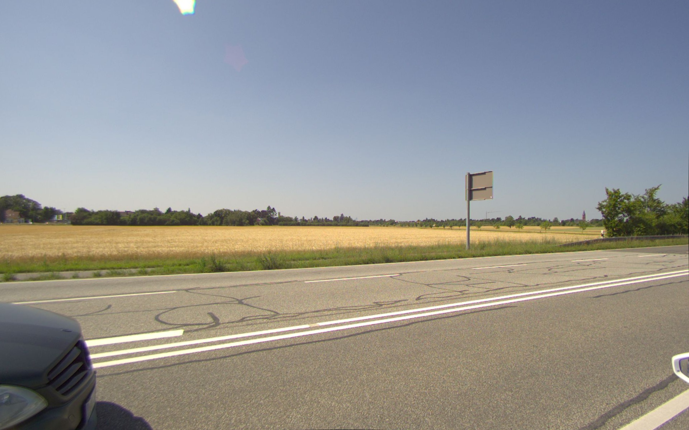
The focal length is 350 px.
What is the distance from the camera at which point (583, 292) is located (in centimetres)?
719

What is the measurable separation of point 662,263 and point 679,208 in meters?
48.4

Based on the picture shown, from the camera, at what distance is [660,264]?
12.0m

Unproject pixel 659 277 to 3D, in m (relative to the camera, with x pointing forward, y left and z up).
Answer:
(9.31, -8.23, -1.52)

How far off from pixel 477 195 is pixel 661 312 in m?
19.0

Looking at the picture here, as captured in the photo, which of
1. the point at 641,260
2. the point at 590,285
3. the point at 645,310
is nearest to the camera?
the point at 645,310

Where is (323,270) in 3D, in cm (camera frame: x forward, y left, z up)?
(1125, 76, -162)

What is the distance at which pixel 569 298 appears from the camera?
6.74 metres

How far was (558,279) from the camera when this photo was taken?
28.7 ft

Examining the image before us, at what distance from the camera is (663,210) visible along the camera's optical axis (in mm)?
41599

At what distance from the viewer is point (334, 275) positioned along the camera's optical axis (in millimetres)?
9999

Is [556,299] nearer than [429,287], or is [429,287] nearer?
[556,299]

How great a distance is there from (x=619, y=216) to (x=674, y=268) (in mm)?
33716

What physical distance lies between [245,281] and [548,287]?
23.1 feet

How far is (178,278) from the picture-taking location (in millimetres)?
9487

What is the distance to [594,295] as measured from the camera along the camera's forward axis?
7083 millimetres

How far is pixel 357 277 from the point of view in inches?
379

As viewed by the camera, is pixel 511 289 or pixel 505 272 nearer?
pixel 511 289

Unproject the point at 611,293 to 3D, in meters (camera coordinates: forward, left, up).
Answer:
(7.29, -5.45, -1.50)

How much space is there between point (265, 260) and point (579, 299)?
9.60m

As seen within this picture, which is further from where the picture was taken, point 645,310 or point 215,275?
point 215,275

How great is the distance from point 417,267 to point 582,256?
9.23 metres

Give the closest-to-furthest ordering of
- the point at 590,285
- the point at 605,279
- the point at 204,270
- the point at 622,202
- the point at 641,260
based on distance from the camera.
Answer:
the point at 590,285 < the point at 605,279 < the point at 204,270 < the point at 641,260 < the point at 622,202
